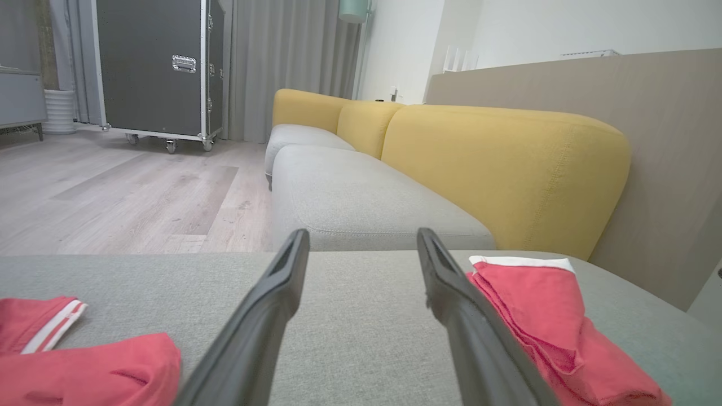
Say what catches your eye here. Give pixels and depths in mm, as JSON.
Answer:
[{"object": "black wheeled flight case", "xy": [153, 68], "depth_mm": 1937}, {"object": "yellow backrest", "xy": [507, 170], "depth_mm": 793}]

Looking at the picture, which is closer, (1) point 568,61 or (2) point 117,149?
(1) point 568,61

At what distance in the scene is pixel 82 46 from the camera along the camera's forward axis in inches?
98.53

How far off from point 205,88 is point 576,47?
7.690ft

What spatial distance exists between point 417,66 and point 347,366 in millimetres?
2106

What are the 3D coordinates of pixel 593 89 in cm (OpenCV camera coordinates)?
(75.3, -41.1, 86.6)

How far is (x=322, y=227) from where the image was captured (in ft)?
1.948

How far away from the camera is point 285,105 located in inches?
101.07

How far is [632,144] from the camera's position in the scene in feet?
2.490

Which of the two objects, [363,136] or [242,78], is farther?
[242,78]

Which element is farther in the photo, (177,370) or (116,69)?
(116,69)

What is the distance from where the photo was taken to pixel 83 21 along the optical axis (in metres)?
2.433

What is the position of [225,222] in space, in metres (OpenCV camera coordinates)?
(-0.625, 0.032, 1.262)

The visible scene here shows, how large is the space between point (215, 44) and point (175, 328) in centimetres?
281.9

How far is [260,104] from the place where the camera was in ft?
10.527

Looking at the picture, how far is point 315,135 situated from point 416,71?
0.855m

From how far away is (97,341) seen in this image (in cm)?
20.7

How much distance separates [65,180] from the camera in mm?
1364
